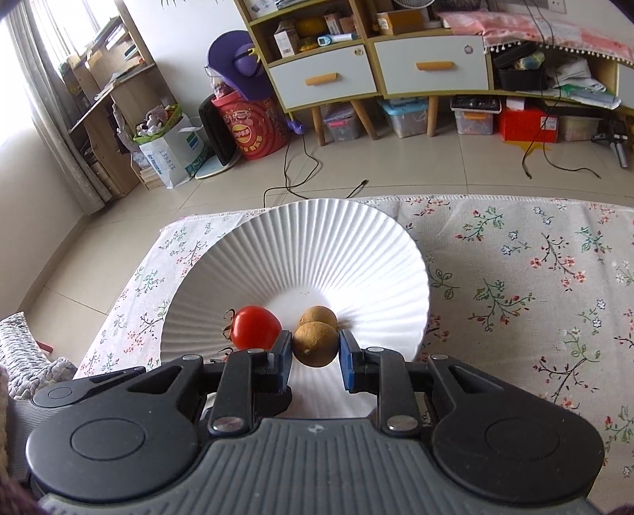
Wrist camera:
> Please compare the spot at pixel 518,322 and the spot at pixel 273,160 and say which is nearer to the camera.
spot at pixel 518,322
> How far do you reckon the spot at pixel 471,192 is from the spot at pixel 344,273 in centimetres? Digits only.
68.1
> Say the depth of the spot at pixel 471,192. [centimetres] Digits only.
72.1
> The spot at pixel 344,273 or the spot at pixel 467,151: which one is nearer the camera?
spot at pixel 344,273
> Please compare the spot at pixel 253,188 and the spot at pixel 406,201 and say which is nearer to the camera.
spot at pixel 406,201
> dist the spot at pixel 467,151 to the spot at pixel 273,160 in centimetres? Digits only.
77.5
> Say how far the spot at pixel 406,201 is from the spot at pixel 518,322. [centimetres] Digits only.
15.7
